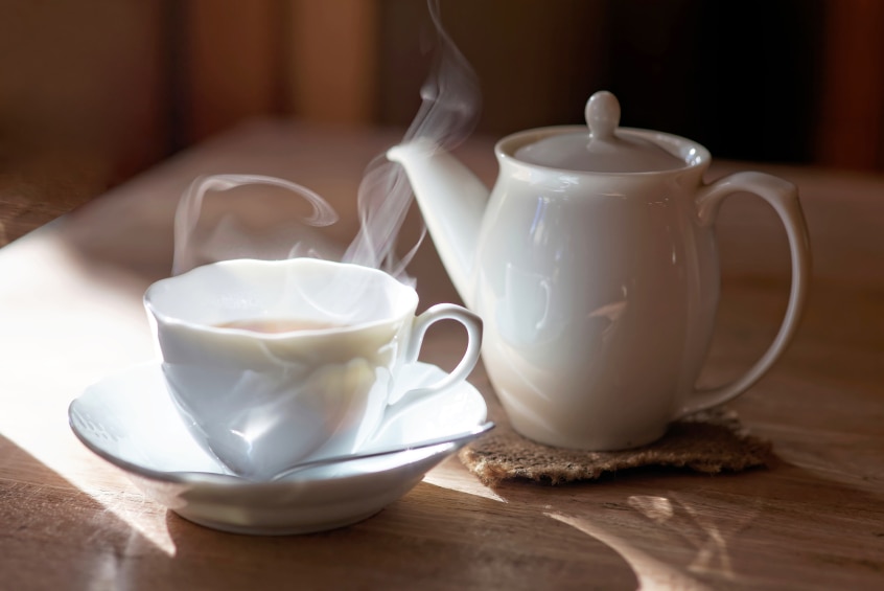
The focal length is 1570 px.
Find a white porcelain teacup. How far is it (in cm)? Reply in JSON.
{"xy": [292, 356], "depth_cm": 58.7}
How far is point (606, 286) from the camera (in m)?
0.677
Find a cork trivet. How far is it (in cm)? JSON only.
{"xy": [575, 464], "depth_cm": 68.0}
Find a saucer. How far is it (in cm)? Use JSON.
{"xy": [262, 506], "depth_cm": 58.9}
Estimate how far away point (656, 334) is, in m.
0.684
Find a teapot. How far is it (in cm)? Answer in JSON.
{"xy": [597, 273], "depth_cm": 67.7}
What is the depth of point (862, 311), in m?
0.925
